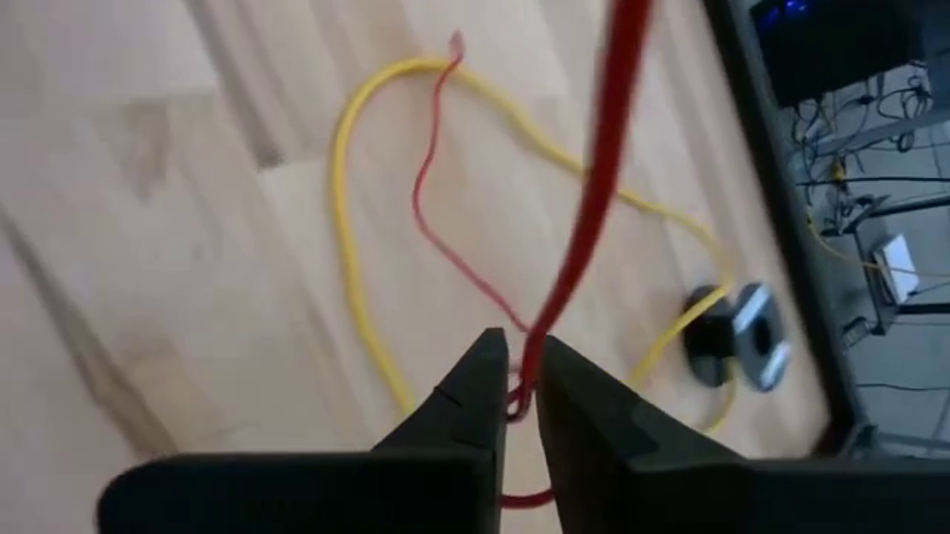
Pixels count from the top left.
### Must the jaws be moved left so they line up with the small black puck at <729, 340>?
no

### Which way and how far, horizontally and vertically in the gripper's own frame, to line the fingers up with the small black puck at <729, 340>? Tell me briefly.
Go 0.138m right and 0.082m down.

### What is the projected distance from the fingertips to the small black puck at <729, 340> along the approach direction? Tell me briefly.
Close to 0.153m.

